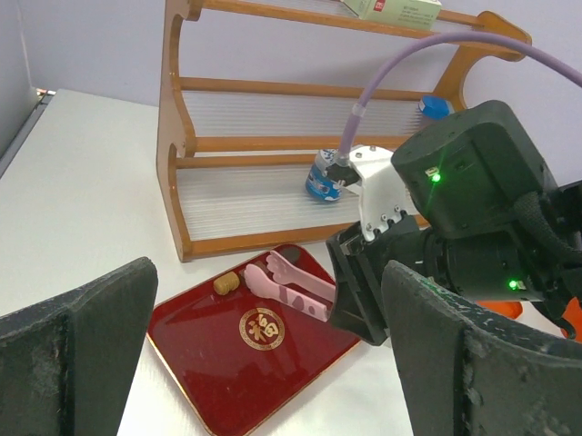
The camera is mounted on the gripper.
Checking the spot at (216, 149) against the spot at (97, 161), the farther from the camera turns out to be the spot at (97, 161).
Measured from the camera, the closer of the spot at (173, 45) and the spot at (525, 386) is the spot at (525, 386).
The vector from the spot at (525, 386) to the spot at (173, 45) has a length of 47.3 cm.
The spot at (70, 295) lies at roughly 10.1 cm from the camera.
